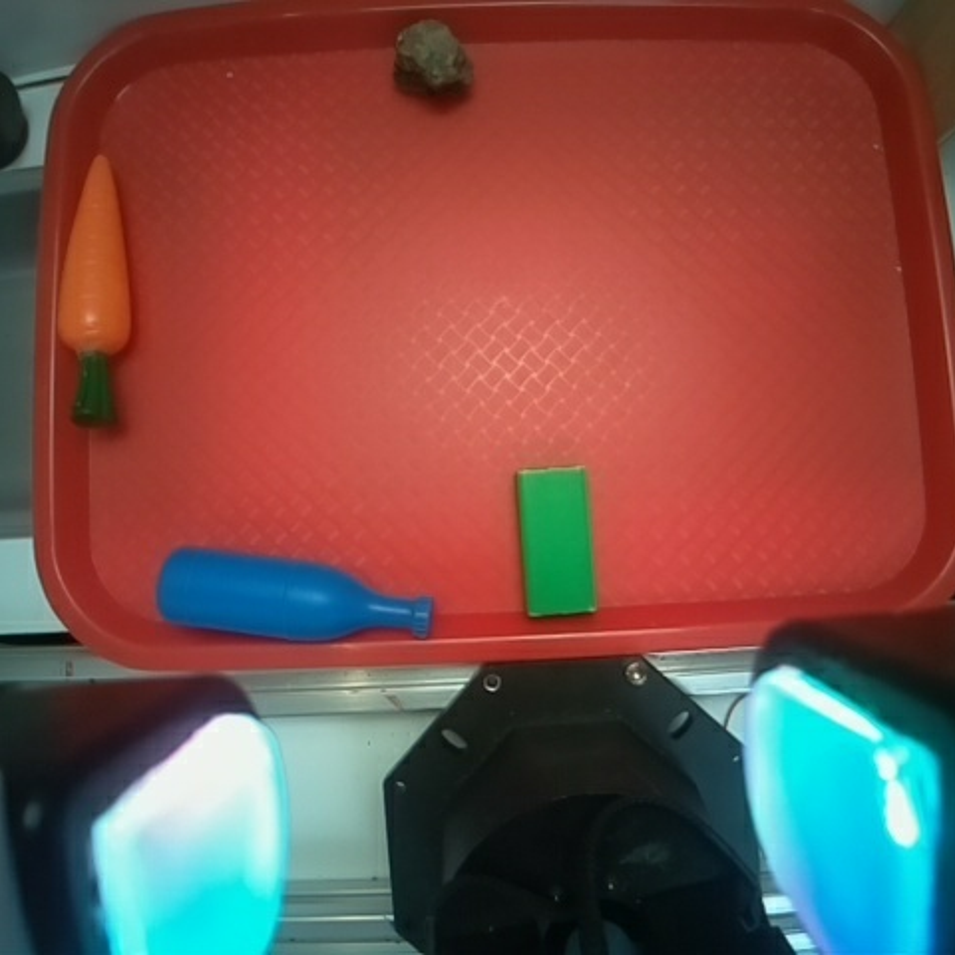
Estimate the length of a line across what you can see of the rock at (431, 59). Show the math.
True size ~ 3.3 cm
Edge pixels: (394, 59), (468, 59)
Apparent size = 468 - 394 = 74 px
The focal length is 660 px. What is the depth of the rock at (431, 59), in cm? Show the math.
Depth = focal length * true size / apparent size = 660 * 3.3 / 74 = 29.4 cm
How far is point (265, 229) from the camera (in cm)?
29.7
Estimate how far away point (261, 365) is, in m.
0.293
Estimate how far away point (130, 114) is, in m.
0.299
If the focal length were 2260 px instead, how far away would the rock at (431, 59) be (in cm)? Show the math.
Depth = focal length * true size / apparent size = 2260 * 3.3 / 74 = 100.8 cm
